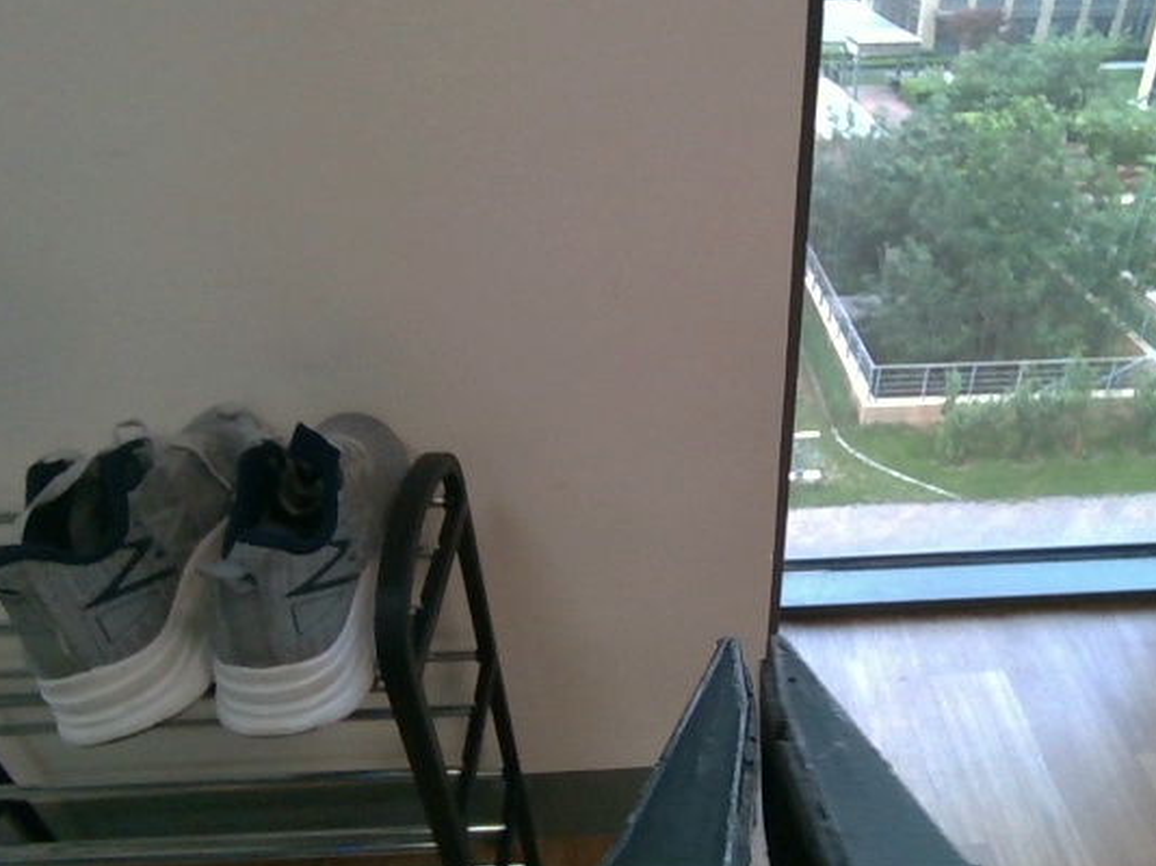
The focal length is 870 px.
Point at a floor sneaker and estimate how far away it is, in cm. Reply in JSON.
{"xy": [113, 525], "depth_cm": 45.6}
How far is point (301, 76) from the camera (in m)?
0.513
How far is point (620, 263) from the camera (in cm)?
59.3
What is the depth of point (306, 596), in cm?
43.4
